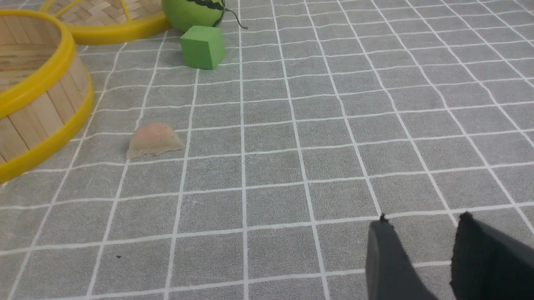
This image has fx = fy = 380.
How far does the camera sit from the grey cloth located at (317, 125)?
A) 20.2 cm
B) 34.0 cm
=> B
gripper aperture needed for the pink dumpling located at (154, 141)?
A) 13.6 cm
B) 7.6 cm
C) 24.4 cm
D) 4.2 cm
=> D
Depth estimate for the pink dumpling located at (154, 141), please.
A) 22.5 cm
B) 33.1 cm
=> B
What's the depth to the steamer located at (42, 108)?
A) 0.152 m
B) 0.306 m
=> B
